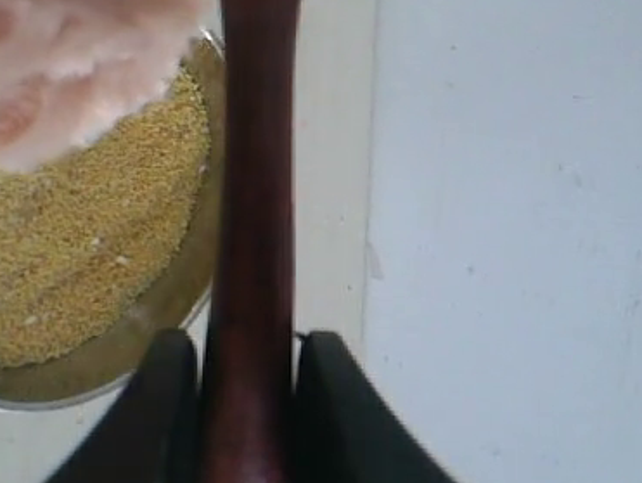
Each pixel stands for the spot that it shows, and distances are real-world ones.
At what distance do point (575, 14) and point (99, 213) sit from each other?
0.780ft

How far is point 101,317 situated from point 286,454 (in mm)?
210

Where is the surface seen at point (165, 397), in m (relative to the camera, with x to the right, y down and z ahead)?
(-0.017, 0.017, 0.096)

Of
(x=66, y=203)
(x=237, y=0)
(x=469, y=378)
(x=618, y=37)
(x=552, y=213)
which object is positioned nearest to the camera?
(x=237, y=0)

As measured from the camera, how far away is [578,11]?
1.293 ft

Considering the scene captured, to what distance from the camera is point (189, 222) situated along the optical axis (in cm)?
32.0

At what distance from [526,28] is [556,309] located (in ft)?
0.45

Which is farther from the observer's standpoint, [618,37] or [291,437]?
[618,37]

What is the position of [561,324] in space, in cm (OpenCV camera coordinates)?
(11.8, 4.0, 43.9)

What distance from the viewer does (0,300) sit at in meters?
0.27

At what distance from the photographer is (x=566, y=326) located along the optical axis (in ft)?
1.44

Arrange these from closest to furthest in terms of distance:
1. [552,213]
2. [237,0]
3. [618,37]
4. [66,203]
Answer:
1. [237,0]
2. [66,203]
3. [618,37]
4. [552,213]

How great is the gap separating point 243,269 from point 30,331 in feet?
0.66

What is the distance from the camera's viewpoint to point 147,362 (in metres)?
0.10

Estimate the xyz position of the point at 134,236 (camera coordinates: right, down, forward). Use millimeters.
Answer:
(-68, -2, 307)

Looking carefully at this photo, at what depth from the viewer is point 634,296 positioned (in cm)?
41.1

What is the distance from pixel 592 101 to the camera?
401 mm

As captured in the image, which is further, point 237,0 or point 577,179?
point 577,179

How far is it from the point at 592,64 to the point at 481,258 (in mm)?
116

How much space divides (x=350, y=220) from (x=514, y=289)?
9.6cm

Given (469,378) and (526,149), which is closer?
(526,149)

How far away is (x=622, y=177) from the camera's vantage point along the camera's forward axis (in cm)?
40.1

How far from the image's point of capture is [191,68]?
0.982ft
